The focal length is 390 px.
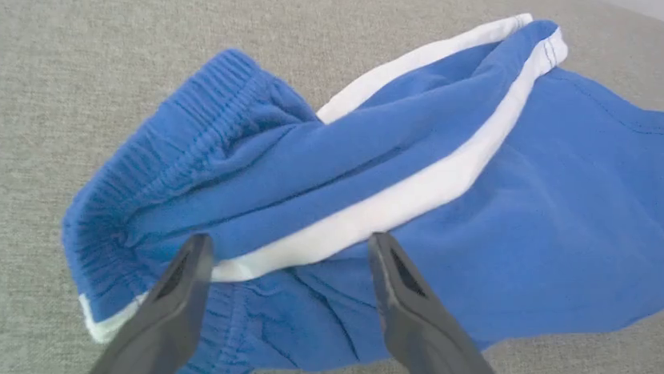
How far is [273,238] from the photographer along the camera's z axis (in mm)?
118

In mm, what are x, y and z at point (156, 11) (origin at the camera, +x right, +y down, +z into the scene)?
(-88, -88, 193)

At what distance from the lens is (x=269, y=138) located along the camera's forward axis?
118 millimetres

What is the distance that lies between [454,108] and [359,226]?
6.7 cm

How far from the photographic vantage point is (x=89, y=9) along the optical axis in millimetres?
181

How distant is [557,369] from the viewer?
0.571ft

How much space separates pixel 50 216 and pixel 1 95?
60mm

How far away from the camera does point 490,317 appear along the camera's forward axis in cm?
13.6

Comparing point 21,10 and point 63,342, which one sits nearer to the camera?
point 63,342

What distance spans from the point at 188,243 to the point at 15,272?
78 millimetres

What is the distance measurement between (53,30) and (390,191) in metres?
0.167

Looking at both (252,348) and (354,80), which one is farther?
(354,80)

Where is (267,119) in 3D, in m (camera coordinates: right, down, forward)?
(-0.020, -0.020, 0.119)

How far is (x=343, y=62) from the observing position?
0.213m

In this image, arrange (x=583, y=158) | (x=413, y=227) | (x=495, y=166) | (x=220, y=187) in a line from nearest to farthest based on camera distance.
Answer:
1. (x=220, y=187)
2. (x=413, y=227)
3. (x=495, y=166)
4. (x=583, y=158)

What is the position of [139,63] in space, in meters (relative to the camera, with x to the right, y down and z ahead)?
(-0.087, -0.056, 0.174)

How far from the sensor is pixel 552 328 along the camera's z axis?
146 millimetres

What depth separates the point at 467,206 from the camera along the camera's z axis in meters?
0.147

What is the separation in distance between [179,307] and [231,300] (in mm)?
42

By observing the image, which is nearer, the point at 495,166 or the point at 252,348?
the point at 252,348

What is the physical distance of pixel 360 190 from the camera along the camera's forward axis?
129 mm

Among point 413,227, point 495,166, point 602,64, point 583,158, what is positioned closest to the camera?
point 413,227

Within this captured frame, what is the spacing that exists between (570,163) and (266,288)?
154mm
